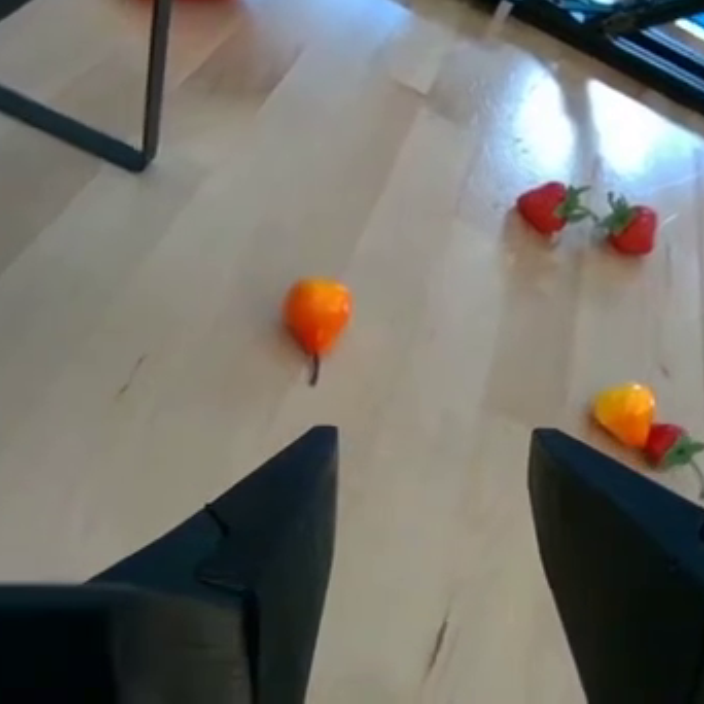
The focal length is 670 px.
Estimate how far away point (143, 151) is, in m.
0.35
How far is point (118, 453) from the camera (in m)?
0.27
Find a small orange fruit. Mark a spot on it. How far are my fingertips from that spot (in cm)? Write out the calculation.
Where the fingertips would meet: pixel (431, 457), depth ~ 11.0 cm
Small orange fruit: pixel (315, 309), depth ~ 31.7 cm
Forward = object depth - fingertip depth = 31.7 - 11.0 = 20.7 cm
Right of the fingertips ~ -3.6 cm
Down from the fingertips ~ -3.4 cm
Straight-line distance = sqrt(forward**2 + right**2 + down**2) = sqrt(20.7**2 + (-3.6)**2 + (-3.4)**2) = 21.3 cm
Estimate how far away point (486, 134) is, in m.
0.49
